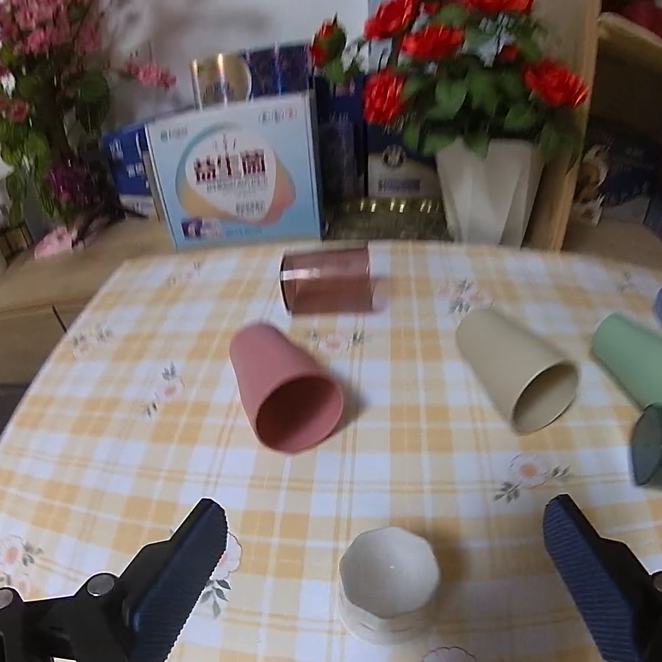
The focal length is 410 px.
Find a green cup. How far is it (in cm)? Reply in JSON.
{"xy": [647, 364], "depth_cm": 30.8}
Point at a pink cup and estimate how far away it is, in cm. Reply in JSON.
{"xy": [291, 400], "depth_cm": 33.3}
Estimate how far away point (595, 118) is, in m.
0.582
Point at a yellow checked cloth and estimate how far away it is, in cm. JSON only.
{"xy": [130, 426], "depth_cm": 32.3}
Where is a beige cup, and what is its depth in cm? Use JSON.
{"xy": [525, 376], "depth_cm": 28.1}
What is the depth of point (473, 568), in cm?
24.6
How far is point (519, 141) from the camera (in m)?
0.420
